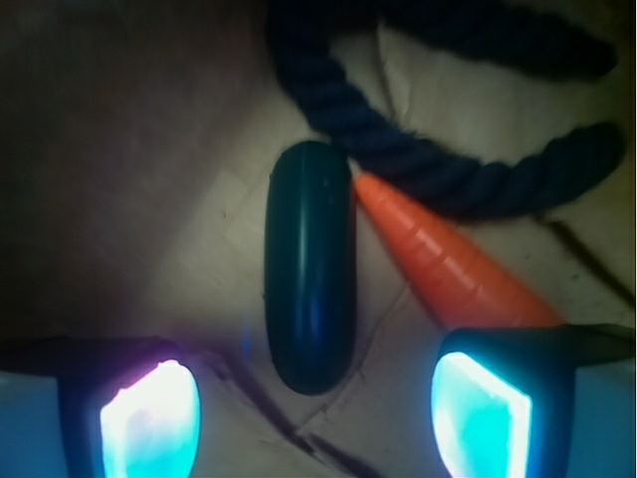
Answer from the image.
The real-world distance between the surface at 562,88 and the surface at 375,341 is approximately 0.106 m.
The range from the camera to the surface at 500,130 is 0.104 m.
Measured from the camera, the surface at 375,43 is 0.102 m away.
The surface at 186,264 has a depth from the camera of 0.105 m.
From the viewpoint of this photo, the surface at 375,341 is 0.104 m away.
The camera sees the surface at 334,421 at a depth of 0.103 m.
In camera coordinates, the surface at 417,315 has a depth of 0.103 m.
